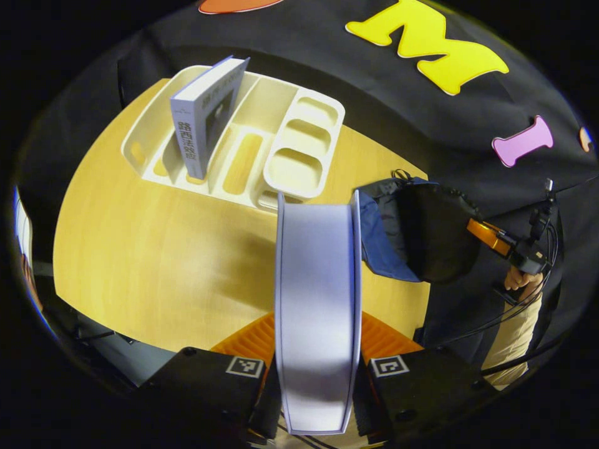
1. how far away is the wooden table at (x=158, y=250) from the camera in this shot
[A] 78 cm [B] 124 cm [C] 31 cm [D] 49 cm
[C] 31 cm
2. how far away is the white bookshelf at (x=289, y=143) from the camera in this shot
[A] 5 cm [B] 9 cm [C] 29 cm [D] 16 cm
[C] 29 cm
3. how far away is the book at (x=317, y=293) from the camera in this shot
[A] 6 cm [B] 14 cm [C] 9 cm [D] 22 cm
[C] 9 cm
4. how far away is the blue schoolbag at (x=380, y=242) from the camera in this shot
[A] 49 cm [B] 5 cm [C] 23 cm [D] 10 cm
[A] 49 cm
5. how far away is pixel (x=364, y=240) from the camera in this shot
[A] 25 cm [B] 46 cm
[B] 46 cm
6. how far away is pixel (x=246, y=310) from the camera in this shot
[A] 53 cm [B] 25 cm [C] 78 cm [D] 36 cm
[D] 36 cm
